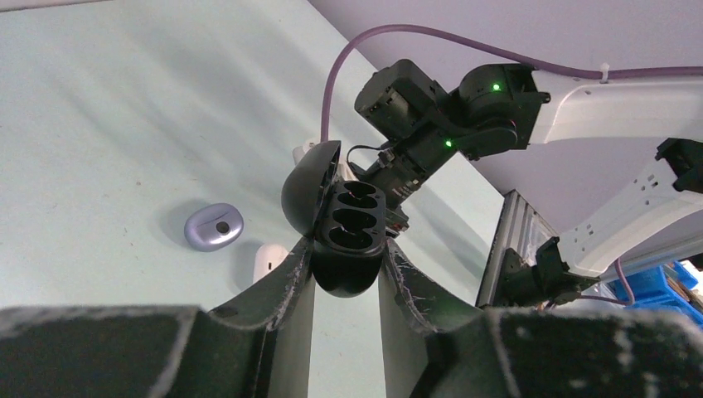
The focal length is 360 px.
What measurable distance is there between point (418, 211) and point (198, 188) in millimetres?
363

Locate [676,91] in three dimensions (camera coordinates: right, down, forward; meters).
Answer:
(0.282, -0.094, 0.310)

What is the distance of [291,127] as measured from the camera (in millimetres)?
558

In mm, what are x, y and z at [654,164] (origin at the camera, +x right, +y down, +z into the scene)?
(352, -41, 414)

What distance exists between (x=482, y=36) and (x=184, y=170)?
63.2 cm

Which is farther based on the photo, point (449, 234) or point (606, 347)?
point (449, 234)

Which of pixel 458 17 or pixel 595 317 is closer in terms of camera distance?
pixel 595 317

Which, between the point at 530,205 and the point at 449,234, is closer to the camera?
the point at 449,234

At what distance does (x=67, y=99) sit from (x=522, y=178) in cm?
85.8

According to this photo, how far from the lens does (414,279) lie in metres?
0.10

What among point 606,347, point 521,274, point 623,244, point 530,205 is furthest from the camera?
point 530,205

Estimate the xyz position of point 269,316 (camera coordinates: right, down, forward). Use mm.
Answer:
(-17, 24, 72)

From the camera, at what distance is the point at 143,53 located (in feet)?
1.56

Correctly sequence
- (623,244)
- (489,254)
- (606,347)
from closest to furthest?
1. (606,347)
2. (623,244)
3. (489,254)

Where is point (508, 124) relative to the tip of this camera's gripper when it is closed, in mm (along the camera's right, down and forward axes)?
(143, -87, 177)

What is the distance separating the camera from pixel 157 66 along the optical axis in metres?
0.48

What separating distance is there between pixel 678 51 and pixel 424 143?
1.920 ft

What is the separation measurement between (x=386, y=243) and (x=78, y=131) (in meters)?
0.40

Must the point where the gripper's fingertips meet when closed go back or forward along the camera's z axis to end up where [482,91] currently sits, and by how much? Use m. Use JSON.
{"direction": "forward", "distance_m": 0.182}

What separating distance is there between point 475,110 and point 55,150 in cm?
41.5

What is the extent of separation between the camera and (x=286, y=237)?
1.489 ft

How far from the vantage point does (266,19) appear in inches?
26.35

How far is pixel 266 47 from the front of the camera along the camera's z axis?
0.63 meters

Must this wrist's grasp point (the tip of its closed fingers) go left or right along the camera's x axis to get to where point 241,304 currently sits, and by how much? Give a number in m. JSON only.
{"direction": "left", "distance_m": 0.023}

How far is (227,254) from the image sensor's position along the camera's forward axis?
39.9cm

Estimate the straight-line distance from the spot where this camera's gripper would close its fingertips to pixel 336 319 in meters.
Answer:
0.31

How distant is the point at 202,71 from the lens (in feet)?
1.69
